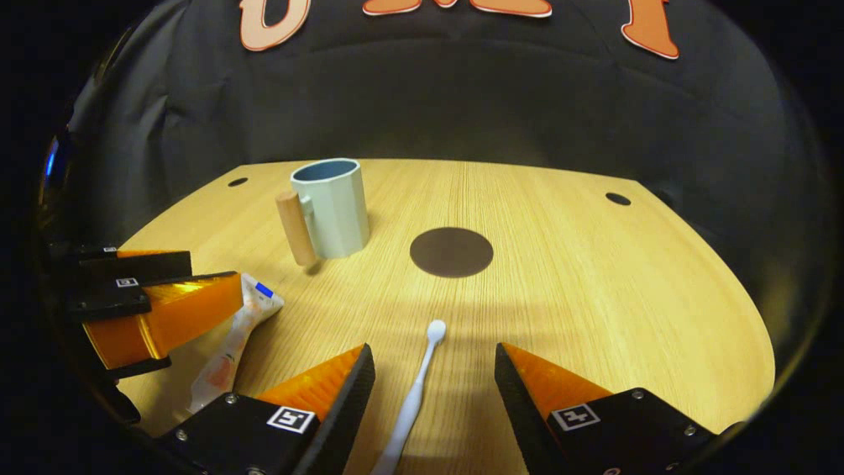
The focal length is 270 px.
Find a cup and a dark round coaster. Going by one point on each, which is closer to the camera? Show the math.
Cup: pixel (333, 207), depth ≈ 22.7 cm
Dark round coaster: pixel (451, 252), depth ≈ 26.2 cm
Compare the depths: 22.7 < 26.2
Closer to the camera: cup
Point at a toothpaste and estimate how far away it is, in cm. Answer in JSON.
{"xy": [233, 341], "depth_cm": 13.1}
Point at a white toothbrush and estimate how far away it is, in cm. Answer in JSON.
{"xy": [405, 416], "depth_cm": 12.1}
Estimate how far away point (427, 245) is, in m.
0.28
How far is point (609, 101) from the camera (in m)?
0.36
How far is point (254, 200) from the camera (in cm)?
40.9
